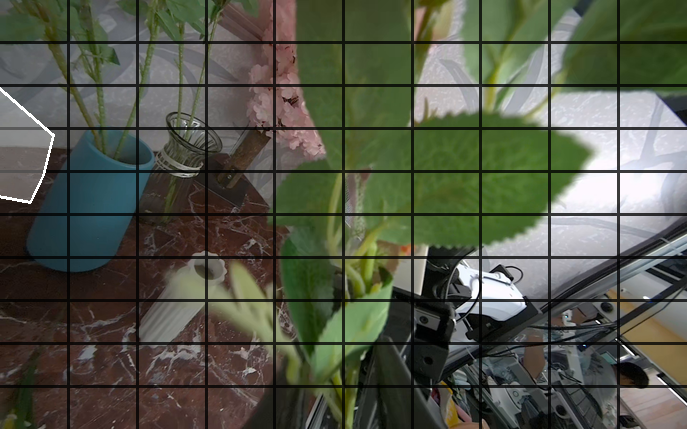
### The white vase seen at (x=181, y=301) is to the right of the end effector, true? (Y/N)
N

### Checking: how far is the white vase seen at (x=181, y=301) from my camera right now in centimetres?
Depth: 33.3 cm.

